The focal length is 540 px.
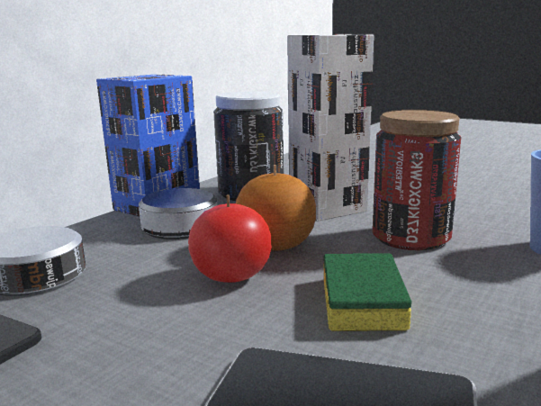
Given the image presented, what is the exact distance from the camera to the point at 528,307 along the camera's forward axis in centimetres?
41.5

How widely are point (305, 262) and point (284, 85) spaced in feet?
3.00

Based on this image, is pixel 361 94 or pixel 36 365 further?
pixel 361 94

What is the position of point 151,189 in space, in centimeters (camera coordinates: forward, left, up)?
(64.6, 13.9, 1.6)

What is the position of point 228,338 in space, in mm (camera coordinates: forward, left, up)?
(387, 30, -97)

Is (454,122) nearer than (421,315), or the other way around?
(421,315)

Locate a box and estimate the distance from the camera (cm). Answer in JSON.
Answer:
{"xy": [148, 136], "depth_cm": 63.0}

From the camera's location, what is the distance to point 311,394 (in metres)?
0.31

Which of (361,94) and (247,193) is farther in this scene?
(361,94)

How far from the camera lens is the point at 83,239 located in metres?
0.59

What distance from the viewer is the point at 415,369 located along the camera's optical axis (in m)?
0.33

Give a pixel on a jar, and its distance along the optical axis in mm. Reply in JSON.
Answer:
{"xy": [247, 139], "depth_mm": 675}

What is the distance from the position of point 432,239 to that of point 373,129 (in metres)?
0.73

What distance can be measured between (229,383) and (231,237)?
0.473 ft

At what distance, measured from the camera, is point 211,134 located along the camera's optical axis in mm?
1158

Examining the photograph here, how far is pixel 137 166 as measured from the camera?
2.081 ft

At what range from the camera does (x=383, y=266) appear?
438mm

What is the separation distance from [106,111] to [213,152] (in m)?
0.54

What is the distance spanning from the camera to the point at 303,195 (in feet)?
1.69
